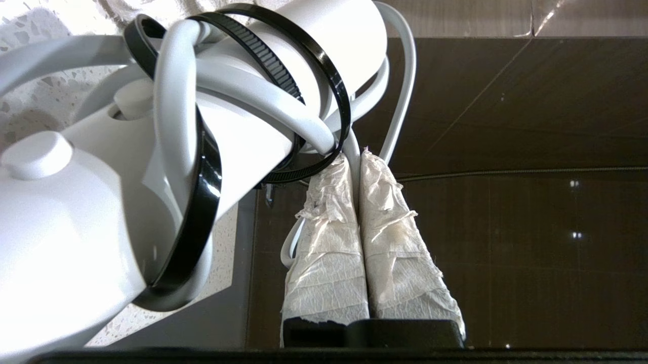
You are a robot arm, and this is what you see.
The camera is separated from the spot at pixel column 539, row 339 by 105.6 cm.
